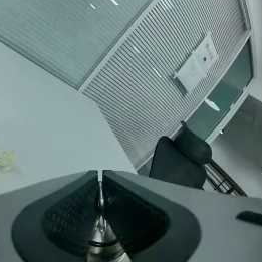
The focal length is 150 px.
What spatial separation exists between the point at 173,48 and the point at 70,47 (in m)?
0.70

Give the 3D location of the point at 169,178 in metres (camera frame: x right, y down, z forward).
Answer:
(0.217, 0.261, 0.858)

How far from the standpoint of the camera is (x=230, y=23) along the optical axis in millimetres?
1104

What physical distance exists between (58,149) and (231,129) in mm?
3594

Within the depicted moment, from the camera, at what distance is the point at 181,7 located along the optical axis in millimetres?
795

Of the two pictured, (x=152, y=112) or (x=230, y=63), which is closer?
(x=152, y=112)

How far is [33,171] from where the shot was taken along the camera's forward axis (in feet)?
0.76

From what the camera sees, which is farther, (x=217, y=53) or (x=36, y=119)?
(x=217, y=53)

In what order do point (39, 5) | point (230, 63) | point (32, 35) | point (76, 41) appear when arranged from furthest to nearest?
point (230, 63)
point (76, 41)
point (32, 35)
point (39, 5)

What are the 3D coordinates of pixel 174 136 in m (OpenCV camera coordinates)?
(0.460, 0.060, 1.660)

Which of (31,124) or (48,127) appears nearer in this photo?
(31,124)

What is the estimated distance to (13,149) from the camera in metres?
0.22

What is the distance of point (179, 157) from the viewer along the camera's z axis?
35.37 inches

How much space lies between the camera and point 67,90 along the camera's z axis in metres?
0.68

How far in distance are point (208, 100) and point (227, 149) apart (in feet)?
7.24

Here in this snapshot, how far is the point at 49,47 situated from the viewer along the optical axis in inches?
23.75

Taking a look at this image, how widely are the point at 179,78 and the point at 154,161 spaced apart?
0.71 metres

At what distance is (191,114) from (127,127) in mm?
755

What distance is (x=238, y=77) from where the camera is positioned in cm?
176.5

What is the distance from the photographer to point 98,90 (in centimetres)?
89.9

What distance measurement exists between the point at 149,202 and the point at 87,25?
817 mm

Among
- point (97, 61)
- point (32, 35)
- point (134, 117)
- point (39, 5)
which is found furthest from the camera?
point (134, 117)

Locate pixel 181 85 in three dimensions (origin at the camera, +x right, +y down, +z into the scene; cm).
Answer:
(43.0, -36.4, 124.0)
